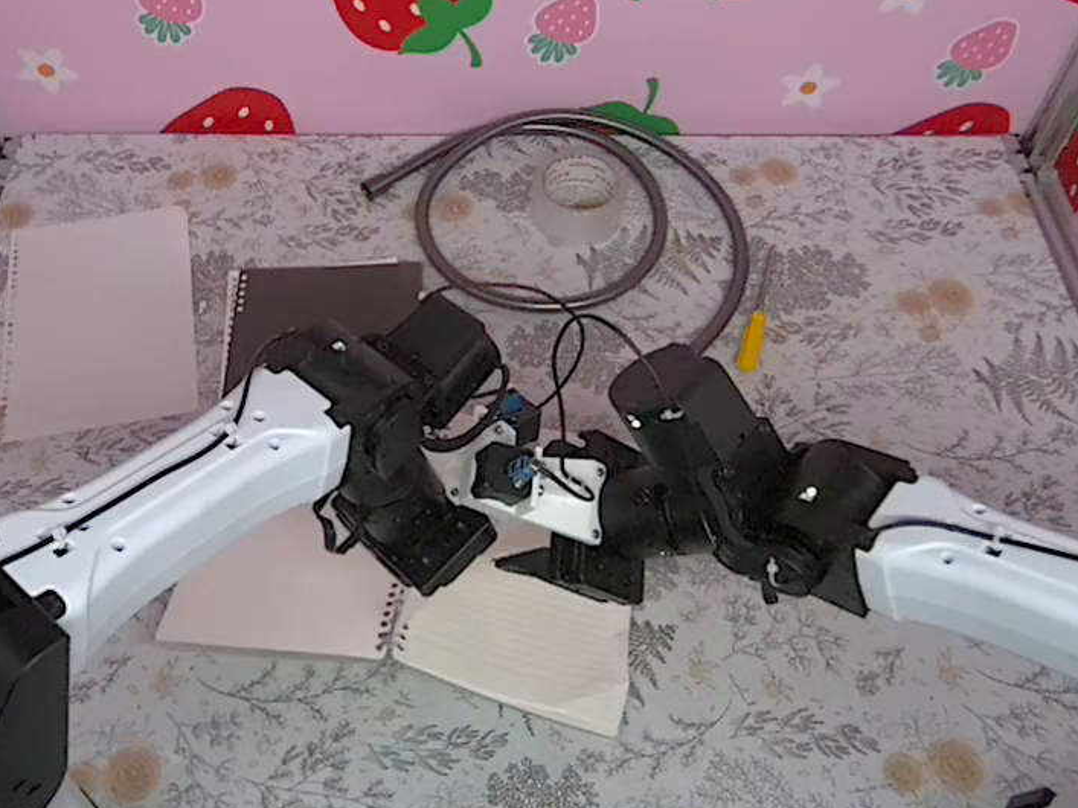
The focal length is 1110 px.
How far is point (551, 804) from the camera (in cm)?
81.3
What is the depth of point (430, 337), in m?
0.681
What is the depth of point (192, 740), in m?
0.844
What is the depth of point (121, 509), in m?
0.494
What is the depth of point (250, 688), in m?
0.867
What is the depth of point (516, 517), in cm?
68.6
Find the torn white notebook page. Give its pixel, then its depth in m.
(99, 313), 1.096 m
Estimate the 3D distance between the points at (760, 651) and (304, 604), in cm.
36.1
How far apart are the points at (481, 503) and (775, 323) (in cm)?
50.9
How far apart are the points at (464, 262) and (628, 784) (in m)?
0.507
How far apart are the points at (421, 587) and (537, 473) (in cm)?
11.4
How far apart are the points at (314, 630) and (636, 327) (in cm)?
43.0
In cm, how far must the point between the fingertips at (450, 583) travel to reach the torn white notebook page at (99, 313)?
48.4
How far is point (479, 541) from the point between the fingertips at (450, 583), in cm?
10.8
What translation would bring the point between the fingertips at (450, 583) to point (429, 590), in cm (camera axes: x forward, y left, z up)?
-10.5, 1.3, 2.7
